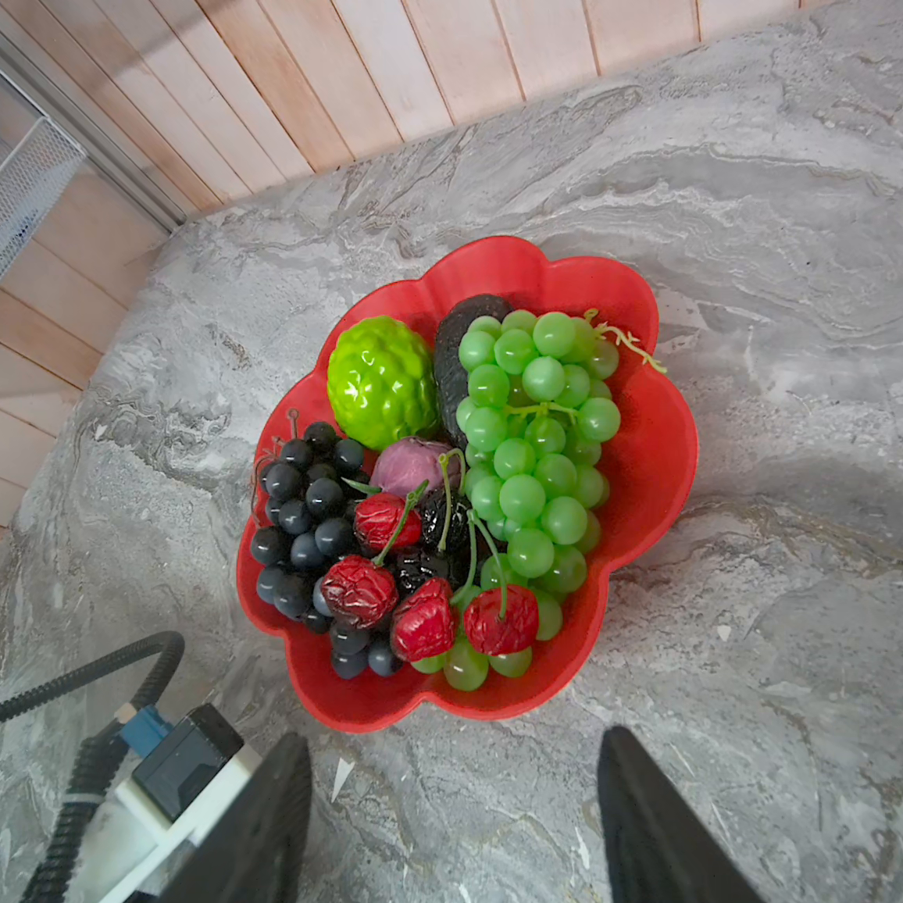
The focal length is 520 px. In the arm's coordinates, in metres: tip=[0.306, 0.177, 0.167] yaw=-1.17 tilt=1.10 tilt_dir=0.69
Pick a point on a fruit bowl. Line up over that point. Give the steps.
Fruit bowl: at (658, 487)
Where the gripper would land: (630, 782)
Offset right in the image ≈ 0.038 m
Offset up in the image ≈ 0.096 m
Image right, in the arm's axes = (cos(yaw), sin(yaw)) = (cos(-1.17), sin(-1.17)) = (0.390, -0.921)
Image up, in the arm's axes = (-sin(yaw), cos(yaw)) = (0.921, 0.390)
Move = offset right × image right + offset up × image up = 0.038 × (0.390, -0.921) + 0.096 × (0.921, 0.390) = (0.103, 0.002) m
New position = tip + move = (0.306, 0.177) + (0.103, 0.002) = (0.409, 0.179) m
Length of the move = √(0.103² + 0.002²) = 0.103 m
Lined up to begin with (within 0.02 m)? 0.103 ≥ 0.02, so no
